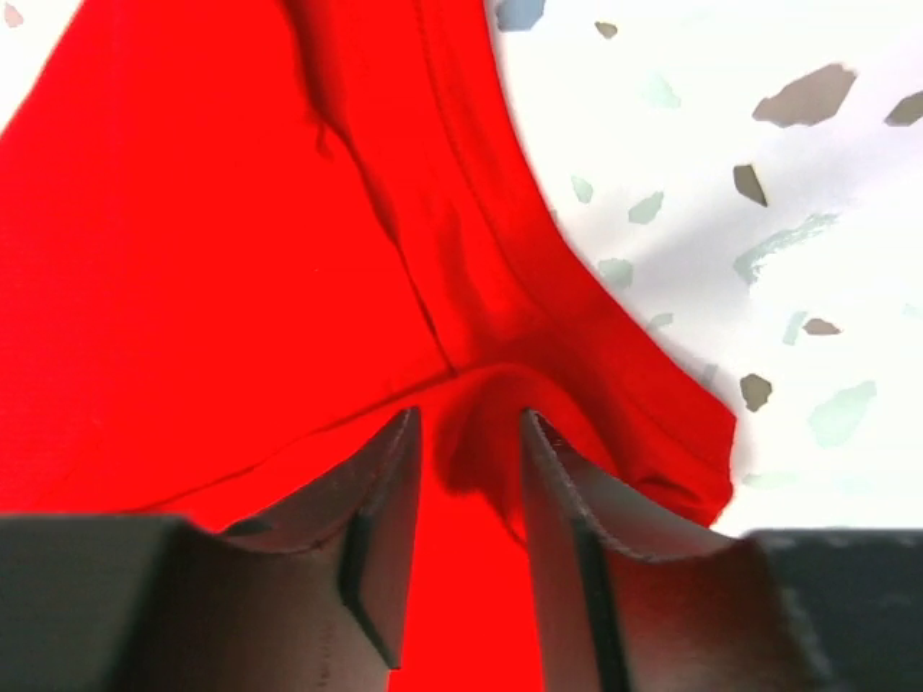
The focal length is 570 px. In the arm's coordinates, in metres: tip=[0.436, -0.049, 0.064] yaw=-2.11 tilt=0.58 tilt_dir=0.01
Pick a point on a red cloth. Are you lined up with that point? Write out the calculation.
Red cloth: pixel (280, 237)
Spot straight below the gripper: (508, 366)
Error right in the picture ≈ -0.084 m
Error up in the picture ≈ 0.036 m
Picture right, in the arm's axes = (cos(yaw), sin(yaw)) = (cos(-2.11), sin(-2.11)) = (-0.513, -0.858)
Picture up, in the arm's axes = (-sin(yaw), cos(yaw)) = (0.858, -0.513)
Move = error right × picture right + error up × picture up = -0.084 × (-0.513, -0.858) + 0.036 × (0.858, -0.513) = (0.074, 0.054) m
New position = tip + move = (0.436, -0.049) + (0.074, 0.054) = (0.510, 0.005) m
Length of the move = √(0.074² + 0.054²) = 0.092 m
Lined up (within 0.02 m)? 0.092 ≥ 0.02, so no
